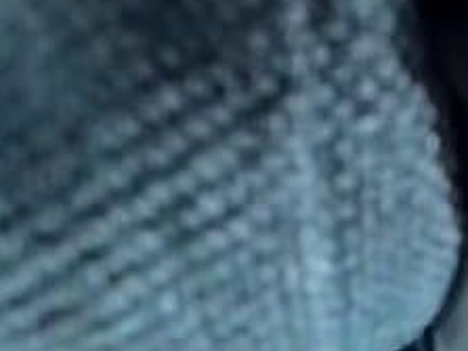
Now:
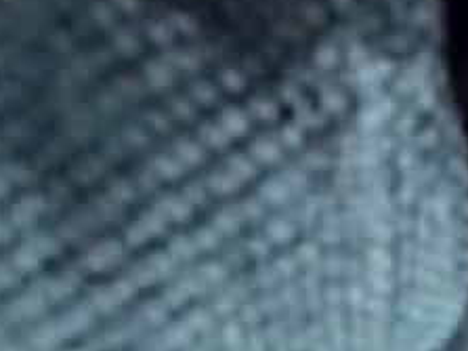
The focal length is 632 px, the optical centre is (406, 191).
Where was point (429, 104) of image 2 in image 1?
moved
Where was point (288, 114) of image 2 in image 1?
moved
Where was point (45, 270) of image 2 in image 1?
moved
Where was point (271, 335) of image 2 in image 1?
moved
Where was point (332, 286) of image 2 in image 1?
moved
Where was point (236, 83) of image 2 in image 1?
moved
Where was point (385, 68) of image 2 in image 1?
moved
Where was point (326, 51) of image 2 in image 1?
moved
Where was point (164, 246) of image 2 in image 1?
moved
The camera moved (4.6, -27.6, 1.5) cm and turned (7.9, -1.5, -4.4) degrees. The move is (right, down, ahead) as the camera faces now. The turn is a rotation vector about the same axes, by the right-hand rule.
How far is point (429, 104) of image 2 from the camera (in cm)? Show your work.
In image 1: it moved, so can't triangulate
Depth by eye ≈ 6.2 cm
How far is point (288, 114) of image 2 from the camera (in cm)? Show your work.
In image 1: it moved, so can't triangulate
Depth by eye ≈ 5.8 cm
